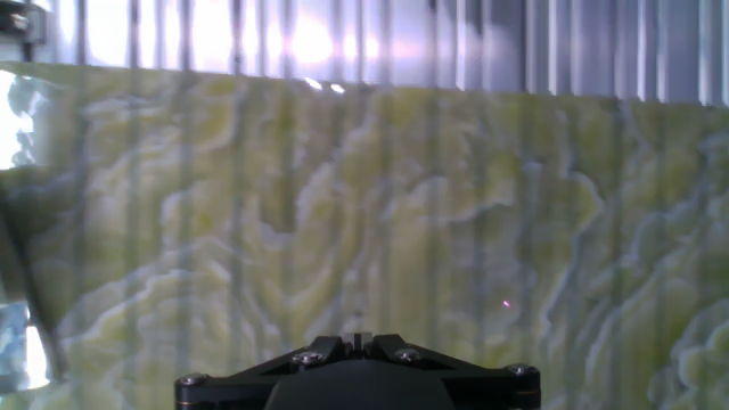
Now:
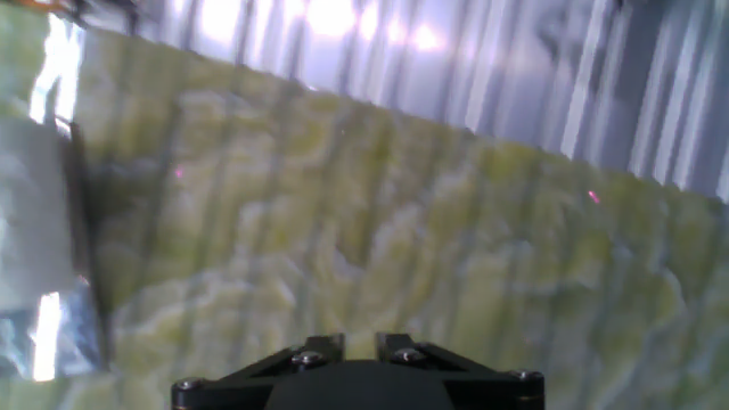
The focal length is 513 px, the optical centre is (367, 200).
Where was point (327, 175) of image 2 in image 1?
[238, 153]
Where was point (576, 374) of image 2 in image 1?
[517, 290]
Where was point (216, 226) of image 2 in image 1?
[142, 221]
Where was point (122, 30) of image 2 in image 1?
[16, 58]
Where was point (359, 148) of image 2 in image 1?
[263, 121]
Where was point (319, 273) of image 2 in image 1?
[250, 247]
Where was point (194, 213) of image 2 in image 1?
[117, 214]
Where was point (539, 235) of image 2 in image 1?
[450, 167]
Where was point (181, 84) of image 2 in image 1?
[82, 96]
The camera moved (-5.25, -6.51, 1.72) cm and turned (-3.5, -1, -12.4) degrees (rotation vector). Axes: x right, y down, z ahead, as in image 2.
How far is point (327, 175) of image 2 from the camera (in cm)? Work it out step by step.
In image 1: (238, 153)
Lens distortion: small
With the camera's turn undone = (238, 153) rotated by (3.5, 1, 12.4) degrees = (263, 96)
Shift in y = 96 − 175 = -79 px
Pixels from centre = 96 − 200 = -104 px
Depth = (focal length × move down − pixels from centre × move ahead) ÷ shift = (513 × (-6.51) − (-104) × 1.72) ÷ (-79) = (-3339.63 − (-178.88)) ÷ (-79) = -3160.75 ÷ (-79) = 40.0 cm
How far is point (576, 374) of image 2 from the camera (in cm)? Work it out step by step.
In image 1: (517, 290)
Lens distortion: small
With the camera's turn undone = (517, 290) rotated by (3.5, 1, 12.4) degrees = (506, 289)
Shift in y = 289 − 374 = -85 px
Pixels from centre = 289 − 200 = 89 px
Depth = (focal length × move down − pixels from centre × move ahead) ÷ shift = (513 × (-6.51) − 89 × 1.72) ÷ (-85) = (-3339.63 − 153.08) ÷ (-85) = -3492.71 ÷ (-85) = 41.1 cm
